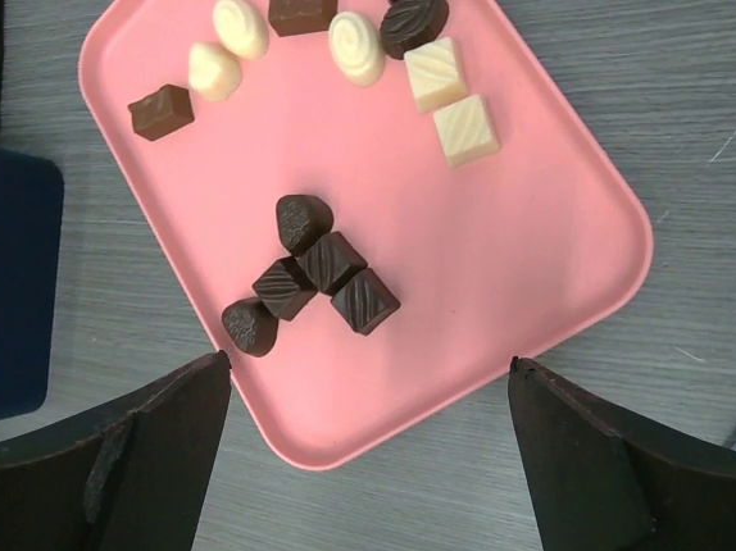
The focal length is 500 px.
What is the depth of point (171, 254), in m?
0.294
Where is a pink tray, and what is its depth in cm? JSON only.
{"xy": [508, 250], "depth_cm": 23.9}
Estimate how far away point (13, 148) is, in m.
0.356
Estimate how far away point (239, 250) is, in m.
0.291
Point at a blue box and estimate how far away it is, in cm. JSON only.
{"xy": [12, 191], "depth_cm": 30.8}
